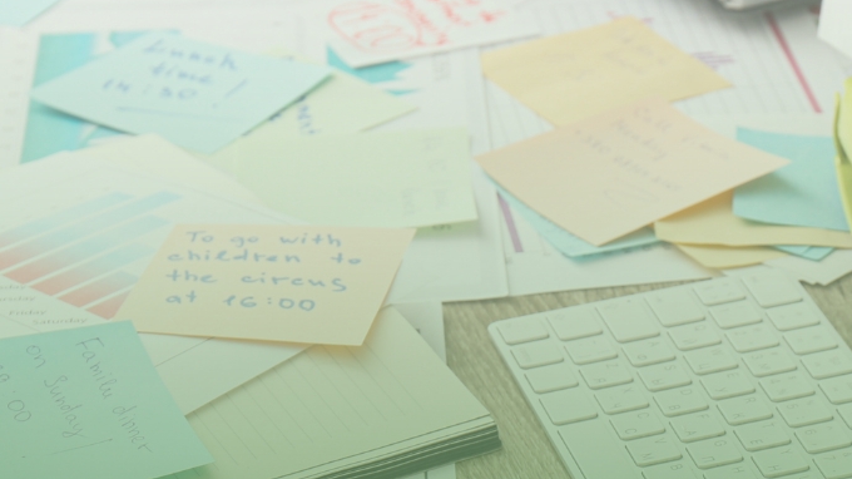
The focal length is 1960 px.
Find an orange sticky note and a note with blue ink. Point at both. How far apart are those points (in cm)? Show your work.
Orange sticky note: at (268, 284), depth ~ 62.9 cm
Note with blue ink: at (181, 90), depth ~ 74.8 cm
Offset in the image plane ~ 10.1 cm
Depth offset = 74.8 - 62.9 = 11.9 cm
Straight-line distance = sqrt(offset in the image plane**2 + depth offset**2) = sqrt(10.1**2 + 11.9**2) = 15.6 cm
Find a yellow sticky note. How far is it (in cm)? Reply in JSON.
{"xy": [624, 171], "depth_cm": 71.5}
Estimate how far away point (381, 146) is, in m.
0.725
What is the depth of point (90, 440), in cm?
56.6
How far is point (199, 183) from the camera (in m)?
0.685
